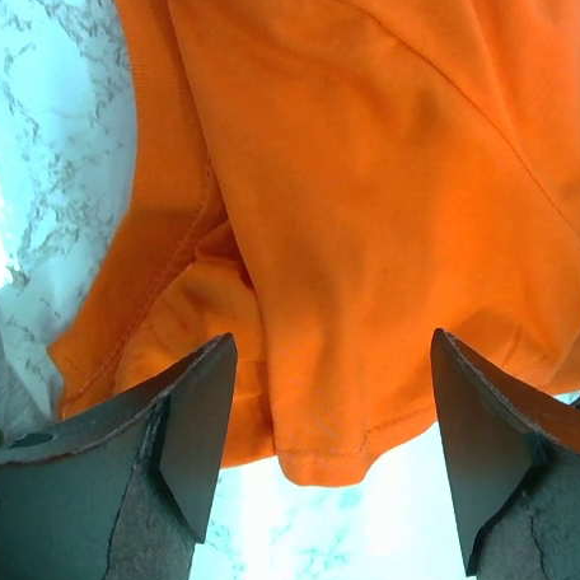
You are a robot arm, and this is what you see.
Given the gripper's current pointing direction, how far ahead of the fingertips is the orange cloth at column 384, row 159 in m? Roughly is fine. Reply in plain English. Along the gripper's pointing direction, the orange cloth lies ahead of the fingertips by 0.06 m.
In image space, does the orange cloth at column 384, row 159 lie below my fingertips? No.
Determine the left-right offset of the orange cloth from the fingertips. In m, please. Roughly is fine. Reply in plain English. The off-center distance of the orange cloth from the gripper centerline is 0.02 m right.
